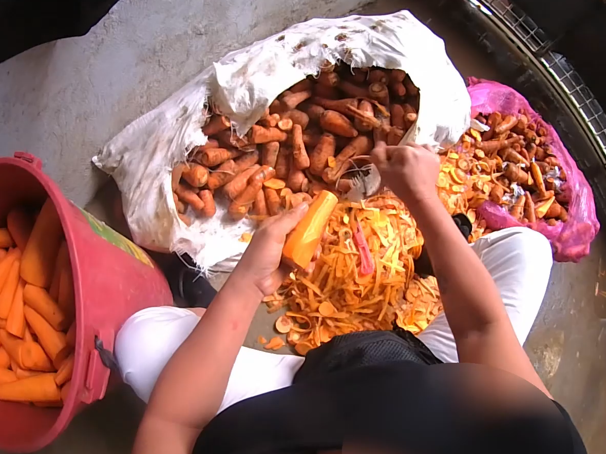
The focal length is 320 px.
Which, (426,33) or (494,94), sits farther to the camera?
(494,94)

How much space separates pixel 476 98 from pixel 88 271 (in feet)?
3.99

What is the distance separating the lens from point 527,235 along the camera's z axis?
447 millimetres

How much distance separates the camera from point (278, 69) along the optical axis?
2.439 ft

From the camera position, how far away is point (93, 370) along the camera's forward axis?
0.903 feet

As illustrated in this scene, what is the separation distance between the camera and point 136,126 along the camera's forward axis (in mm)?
707

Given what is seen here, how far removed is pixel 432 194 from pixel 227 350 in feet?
1.13

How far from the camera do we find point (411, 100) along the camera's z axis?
0.83 meters

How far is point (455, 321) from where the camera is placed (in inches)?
14.51

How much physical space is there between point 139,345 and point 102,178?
0.67 m

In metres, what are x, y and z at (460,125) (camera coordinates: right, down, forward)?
(0.473, -0.319, 0.835)

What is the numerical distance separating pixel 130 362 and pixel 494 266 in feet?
1.87

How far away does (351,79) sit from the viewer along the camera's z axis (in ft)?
2.77

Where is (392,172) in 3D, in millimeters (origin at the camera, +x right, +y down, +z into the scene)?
(128, -80, 433)

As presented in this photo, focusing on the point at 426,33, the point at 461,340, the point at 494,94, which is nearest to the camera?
the point at 461,340

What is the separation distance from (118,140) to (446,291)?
81.0 centimetres

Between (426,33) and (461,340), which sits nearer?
(461,340)

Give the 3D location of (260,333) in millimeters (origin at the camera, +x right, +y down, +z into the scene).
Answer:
(-120, 296, 835)

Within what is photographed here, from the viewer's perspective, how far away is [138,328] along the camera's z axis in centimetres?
36.2

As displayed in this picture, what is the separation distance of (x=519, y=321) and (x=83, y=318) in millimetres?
621

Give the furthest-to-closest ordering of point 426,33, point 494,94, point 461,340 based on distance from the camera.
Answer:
point 494,94 > point 426,33 > point 461,340

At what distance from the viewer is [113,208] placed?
0.82 meters

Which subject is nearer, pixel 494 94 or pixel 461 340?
pixel 461 340
